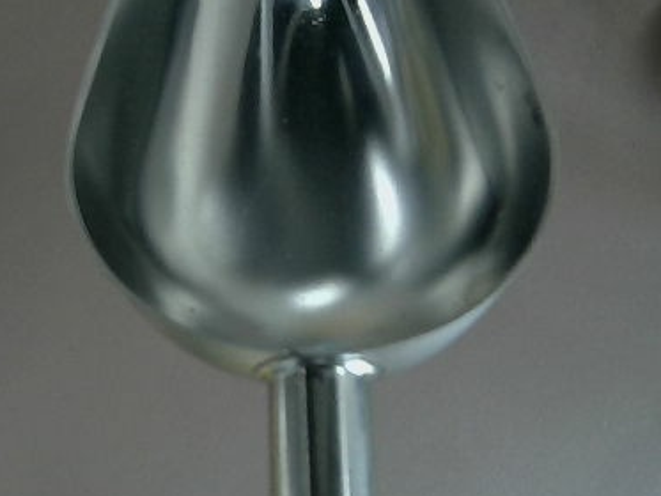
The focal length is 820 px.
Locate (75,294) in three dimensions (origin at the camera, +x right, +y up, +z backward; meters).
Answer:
(-0.122, -0.023, -0.383)

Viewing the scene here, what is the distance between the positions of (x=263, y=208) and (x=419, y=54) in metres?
0.04

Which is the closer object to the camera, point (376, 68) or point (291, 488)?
point (291, 488)

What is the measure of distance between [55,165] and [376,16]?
0.28 meters

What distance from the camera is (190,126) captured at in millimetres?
129

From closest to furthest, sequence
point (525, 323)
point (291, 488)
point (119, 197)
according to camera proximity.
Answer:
point (291, 488) → point (119, 197) → point (525, 323)

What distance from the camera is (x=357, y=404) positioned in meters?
0.11

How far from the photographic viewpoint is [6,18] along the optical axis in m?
0.38

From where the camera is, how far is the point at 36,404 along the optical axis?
0.38 m

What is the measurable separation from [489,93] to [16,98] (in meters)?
0.30

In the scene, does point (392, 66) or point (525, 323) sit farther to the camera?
point (525, 323)

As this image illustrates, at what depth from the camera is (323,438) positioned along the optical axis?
10.9 cm

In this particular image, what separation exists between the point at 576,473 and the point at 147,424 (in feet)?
0.73

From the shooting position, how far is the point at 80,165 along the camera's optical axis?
13.0 cm

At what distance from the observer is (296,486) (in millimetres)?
107

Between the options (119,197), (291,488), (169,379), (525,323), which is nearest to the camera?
(291,488)

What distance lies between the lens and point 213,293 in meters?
0.12

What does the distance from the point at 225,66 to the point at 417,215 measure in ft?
0.13

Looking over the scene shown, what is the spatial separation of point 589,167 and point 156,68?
34.8 centimetres

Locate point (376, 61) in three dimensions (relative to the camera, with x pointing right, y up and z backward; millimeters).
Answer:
(7, 30, -132)

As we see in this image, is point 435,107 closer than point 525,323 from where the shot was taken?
Yes

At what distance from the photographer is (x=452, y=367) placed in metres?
0.42

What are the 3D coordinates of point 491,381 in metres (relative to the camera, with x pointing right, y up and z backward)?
(0.082, -0.069, -0.430)
